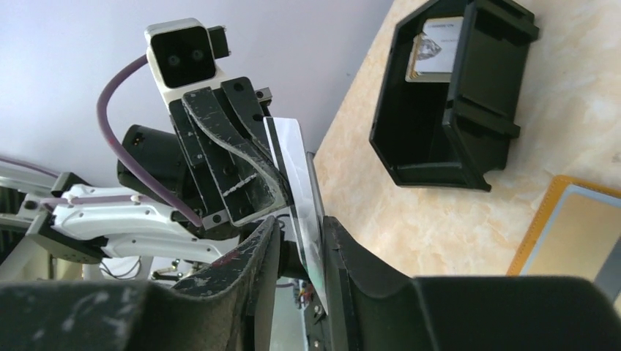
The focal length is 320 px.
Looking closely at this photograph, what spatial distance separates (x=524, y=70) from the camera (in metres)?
0.278

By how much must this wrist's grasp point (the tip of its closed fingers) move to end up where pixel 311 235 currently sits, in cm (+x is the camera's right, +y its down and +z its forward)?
(0.4, 0.6, -0.4)

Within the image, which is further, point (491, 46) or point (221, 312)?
point (491, 46)

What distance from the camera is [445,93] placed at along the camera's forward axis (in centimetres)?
35.9

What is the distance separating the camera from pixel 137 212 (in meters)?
0.386

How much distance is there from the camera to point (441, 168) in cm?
28.0

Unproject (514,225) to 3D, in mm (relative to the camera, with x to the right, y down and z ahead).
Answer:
(163, 38, 251)

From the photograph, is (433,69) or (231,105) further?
(433,69)

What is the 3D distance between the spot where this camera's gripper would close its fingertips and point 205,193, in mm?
110

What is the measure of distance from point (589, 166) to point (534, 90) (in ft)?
0.278

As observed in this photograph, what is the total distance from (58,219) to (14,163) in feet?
1.527

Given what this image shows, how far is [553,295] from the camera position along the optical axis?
0.109 feet

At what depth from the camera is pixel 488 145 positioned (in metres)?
0.258

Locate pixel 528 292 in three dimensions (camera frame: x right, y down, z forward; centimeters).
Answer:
(2.3, 1.2, 3.3)

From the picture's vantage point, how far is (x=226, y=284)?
0.235ft

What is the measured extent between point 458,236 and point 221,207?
0.220 m

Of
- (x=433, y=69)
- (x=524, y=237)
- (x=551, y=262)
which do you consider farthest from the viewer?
(x=433, y=69)

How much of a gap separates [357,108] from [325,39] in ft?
0.527

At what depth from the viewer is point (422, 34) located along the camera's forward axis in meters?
0.324

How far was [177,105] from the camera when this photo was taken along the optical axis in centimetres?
22.6

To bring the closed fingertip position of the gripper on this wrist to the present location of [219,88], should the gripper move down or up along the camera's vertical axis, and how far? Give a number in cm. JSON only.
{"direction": "up", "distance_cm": 9.2}

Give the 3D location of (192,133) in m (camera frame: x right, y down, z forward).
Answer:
(-0.084, -0.032, 0.225)

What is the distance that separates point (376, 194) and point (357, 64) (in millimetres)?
335

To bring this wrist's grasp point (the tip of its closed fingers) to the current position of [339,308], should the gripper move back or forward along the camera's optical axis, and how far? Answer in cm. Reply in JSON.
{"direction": "back", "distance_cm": 6.5}

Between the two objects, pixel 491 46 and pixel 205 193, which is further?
pixel 491 46

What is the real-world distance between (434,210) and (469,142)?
11.1 centimetres

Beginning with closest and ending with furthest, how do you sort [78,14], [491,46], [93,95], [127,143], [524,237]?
[524,237] → [491,46] → [127,143] → [78,14] → [93,95]
